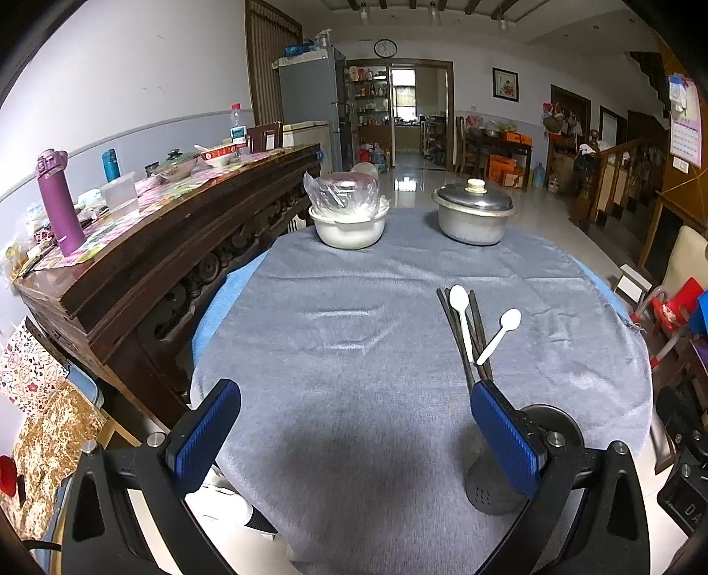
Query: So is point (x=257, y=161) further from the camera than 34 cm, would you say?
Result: Yes.
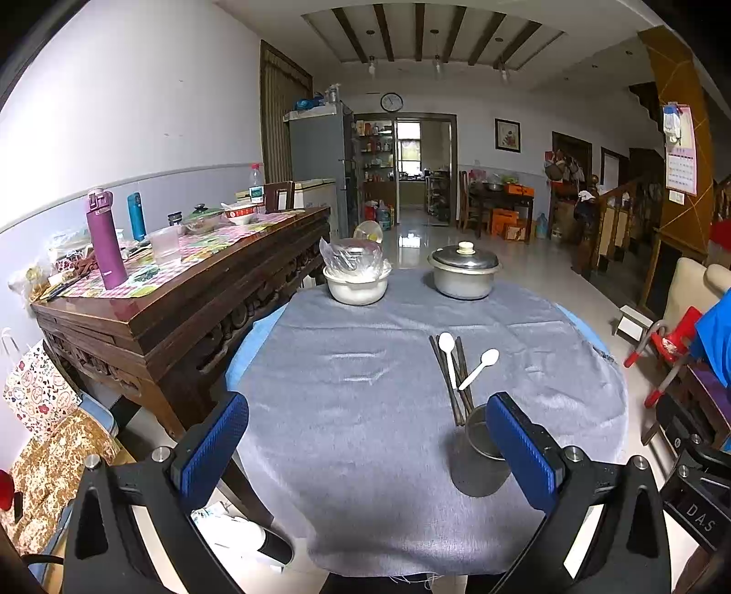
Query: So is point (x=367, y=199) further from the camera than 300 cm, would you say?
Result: Yes.
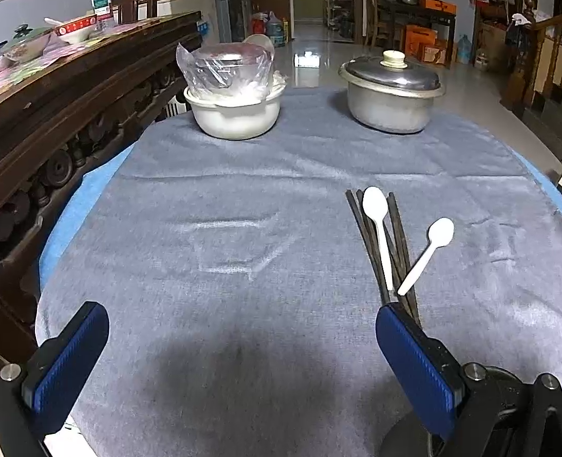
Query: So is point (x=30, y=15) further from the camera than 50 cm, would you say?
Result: Yes.
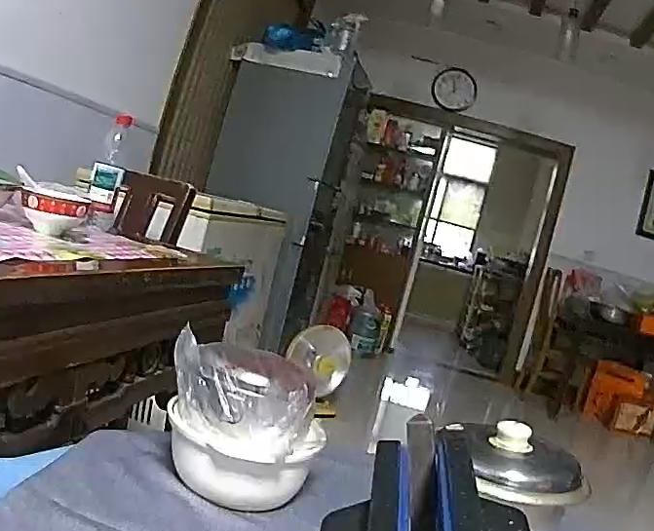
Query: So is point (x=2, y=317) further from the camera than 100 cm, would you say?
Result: No.
